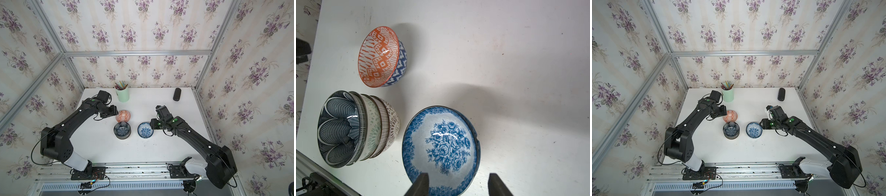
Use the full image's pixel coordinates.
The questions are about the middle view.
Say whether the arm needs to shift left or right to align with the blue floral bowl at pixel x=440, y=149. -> Confirmed: left.
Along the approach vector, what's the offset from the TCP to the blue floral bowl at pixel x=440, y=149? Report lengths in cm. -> 10.6 centimetres along the approach axis.
